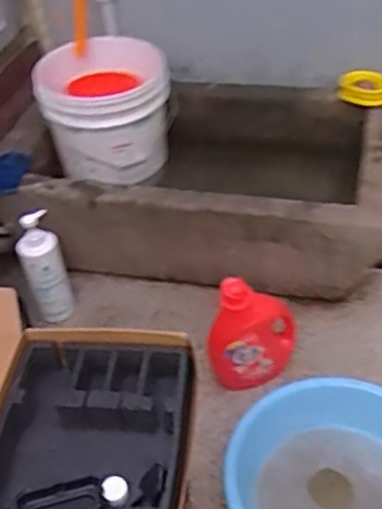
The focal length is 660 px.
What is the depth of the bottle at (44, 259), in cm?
142.9
